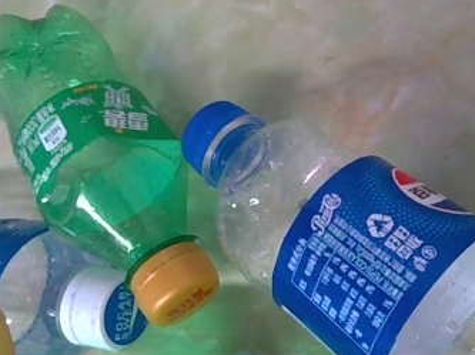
> With the blue-capped bottle at (380, 268) as reference, choose right or left: where is the green bottle at (94, 156) in the image?
1: right
2: left
2: left
> Relative to where the green bottle at (94, 156) is, is the blue-capped bottle at (380, 268) closer to the lens or farther from it?
1: closer
2: farther
1: closer
> When the blue-capped bottle at (380, 268) is moved to the green bottle at (94, 156), is the motion up or down in the image?
1: up
2: down
1: up
